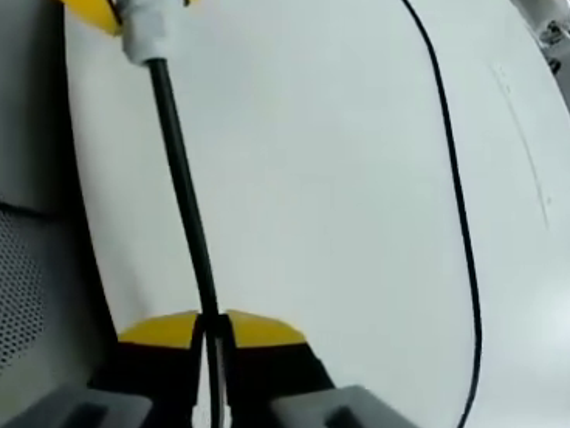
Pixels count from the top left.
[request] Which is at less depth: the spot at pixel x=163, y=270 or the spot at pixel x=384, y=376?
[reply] spot at pixel x=163, y=270
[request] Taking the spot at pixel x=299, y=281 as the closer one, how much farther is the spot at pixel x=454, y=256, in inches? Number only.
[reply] 2.7
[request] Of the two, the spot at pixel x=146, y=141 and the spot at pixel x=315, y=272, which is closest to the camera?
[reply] spot at pixel x=146, y=141
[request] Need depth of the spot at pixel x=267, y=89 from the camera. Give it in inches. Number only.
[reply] 8.7
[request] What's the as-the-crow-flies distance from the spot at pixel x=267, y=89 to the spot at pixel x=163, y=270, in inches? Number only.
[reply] 5.6
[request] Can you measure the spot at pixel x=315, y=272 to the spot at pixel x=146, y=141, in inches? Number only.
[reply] 5.2
